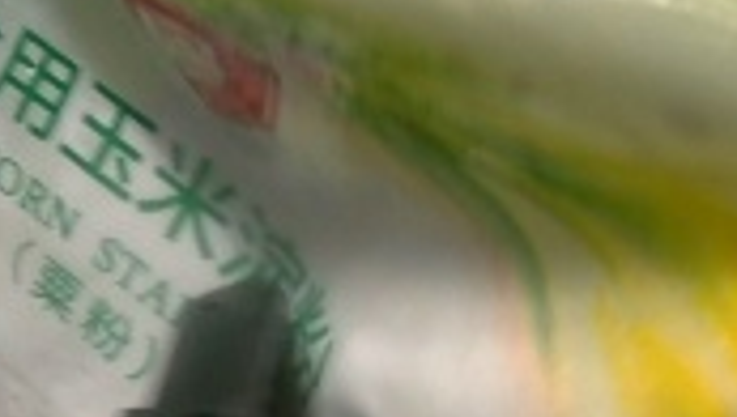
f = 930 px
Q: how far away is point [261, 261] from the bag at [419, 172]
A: It comes to 2.5 centimetres.
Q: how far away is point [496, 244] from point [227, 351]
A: It comes to 2.7 centimetres.
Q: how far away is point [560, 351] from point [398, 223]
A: It comes to 1.9 centimetres.
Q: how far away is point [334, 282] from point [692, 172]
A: It comes to 3.7 centimetres.
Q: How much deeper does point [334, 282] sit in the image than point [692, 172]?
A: That's about 2.3 centimetres.
